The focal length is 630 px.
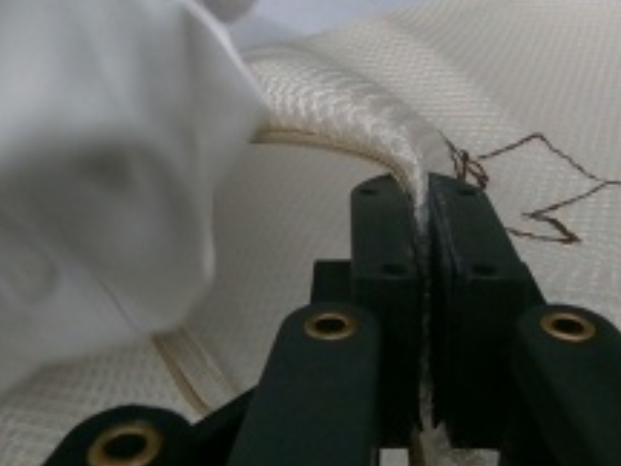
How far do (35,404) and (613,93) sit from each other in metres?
0.224

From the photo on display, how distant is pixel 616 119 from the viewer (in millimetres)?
223

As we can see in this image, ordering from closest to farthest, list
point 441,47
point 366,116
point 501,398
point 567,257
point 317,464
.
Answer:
point 317,464 < point 501,398 < point 366,116 < point 567,257 < point 441,47

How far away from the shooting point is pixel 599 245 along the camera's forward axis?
188 millimetres

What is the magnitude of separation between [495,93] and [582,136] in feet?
0.132

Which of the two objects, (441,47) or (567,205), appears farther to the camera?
(441,47)

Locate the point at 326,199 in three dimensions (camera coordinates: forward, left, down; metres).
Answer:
(0.224, -0.006, -0.012)

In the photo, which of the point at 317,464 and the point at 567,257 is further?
the point at 567,257

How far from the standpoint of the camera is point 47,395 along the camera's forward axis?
18.1 centimetres

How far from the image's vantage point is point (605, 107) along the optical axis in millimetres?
228

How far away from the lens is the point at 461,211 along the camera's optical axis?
92 millimetres

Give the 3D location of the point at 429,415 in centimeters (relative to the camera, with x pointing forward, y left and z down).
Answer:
(8.3, -1.6, 2.4)

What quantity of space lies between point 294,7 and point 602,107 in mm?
173

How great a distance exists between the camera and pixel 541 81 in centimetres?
24.4

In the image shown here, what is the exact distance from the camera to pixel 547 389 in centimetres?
6.1

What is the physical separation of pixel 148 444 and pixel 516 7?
10.85 inches

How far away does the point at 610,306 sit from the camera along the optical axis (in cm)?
17.4
